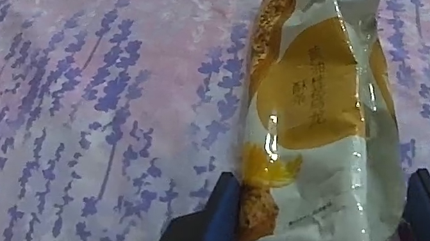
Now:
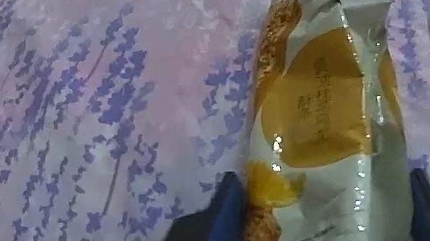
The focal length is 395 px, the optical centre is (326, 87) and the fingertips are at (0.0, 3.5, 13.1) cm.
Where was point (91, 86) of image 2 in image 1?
[87, 75]
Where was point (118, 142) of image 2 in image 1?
[113, 128]
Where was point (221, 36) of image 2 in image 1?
[215, 27]
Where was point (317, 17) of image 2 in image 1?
[311, 7]
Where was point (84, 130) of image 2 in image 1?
[80, 118]
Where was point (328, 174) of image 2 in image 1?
[324, 155]
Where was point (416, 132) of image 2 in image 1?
[406, 117]
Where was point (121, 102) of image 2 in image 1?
[116, 90]
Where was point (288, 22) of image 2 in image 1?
[282, 12]
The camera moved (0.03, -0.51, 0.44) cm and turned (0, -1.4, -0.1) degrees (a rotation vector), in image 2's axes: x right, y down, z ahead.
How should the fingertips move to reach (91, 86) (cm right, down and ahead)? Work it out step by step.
Same point in image 1: (87, 75)
Lens distortion: too large to triangulate
Estimated depth ≈ 15.1 cm
Right of the camera ≈ -10.3 cm
Down from the camera ≈ 0.0 cm
Offset = (right, down, depth) − fingertips = (-10.3, 0.0, 15.1) − (0.0, 3.5, 13.1) = (-10.3, -3.5, 2.0) cm
Between the fingers? no
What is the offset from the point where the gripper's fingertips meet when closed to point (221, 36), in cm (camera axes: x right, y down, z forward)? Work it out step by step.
Same point in image 1: (215, 27)
Lens distortion: small
With the camera's turn undone = (215, 27) rotated by (0, 1.4, 0.1) degrees = (225, 27)
Shift in y = 27 − 36 = -9 px, too small to triangulate
Estimated depth ≈ 17.3 cm
Right of the camera ≈ -4.8 cm
Down from the camera ≈ -2.3 cm
Offset = (right, down, depth) − fingertips = (-4.8, -2.3, 17.3) − (0.0, 3.5, 13.1) = (-4.8, -5.8, 4.2) cm
Between the fingers? no
